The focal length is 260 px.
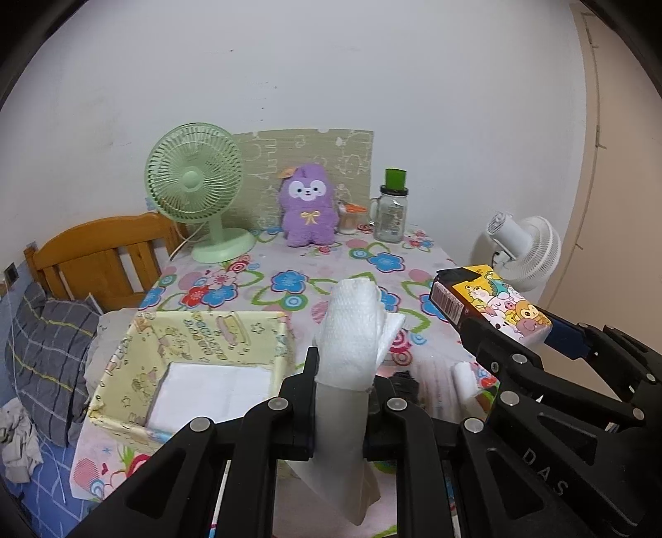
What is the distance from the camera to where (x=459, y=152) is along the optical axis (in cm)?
65.0

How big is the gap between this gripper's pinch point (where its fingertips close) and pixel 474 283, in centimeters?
9.9

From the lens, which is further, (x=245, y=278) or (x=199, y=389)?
(x=245, y=278)

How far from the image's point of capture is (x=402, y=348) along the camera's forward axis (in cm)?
35.1

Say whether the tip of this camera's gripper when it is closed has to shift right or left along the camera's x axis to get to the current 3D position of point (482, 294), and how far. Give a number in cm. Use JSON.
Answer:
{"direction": "right", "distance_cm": 9.0}

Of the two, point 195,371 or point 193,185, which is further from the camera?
point 193,185

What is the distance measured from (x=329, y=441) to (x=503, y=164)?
0.990 meters

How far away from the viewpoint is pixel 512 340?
0.096 metres

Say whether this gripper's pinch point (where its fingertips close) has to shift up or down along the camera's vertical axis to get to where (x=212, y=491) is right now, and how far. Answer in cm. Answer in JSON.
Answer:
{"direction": "down", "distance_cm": 2.3}

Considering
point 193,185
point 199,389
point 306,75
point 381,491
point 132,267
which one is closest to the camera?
point 381,491

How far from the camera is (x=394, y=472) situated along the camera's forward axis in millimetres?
206

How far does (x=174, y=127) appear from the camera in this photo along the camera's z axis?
487 millimetres

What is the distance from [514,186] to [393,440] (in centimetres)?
104.0

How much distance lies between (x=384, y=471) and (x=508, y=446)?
210 millimetres

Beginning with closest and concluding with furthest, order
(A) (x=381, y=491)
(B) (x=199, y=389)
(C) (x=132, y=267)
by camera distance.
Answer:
1. (A) (x=381, y=491)
2. (B) (x=199, y=389)
3. (C) (x=132, y=267)

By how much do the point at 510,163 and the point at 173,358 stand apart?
1.094 m

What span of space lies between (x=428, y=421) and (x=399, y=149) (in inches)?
29.04

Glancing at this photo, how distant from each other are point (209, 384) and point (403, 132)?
74.5 cm

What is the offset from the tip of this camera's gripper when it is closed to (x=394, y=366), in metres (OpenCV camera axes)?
(0.081, 0.069, 0.194)

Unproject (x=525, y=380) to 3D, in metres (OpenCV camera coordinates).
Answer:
(0.073, 0.035, 0.071)

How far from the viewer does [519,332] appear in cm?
10.8

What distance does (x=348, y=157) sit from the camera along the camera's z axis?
2.086 ft

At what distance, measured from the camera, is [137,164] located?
510 millimetres

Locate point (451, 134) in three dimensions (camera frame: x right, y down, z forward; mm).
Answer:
(360, -474, 615)

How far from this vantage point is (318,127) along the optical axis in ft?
1.889

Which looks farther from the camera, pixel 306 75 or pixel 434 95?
pixel 434 95

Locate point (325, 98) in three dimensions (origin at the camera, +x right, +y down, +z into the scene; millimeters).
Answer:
(-20, -498, 528)
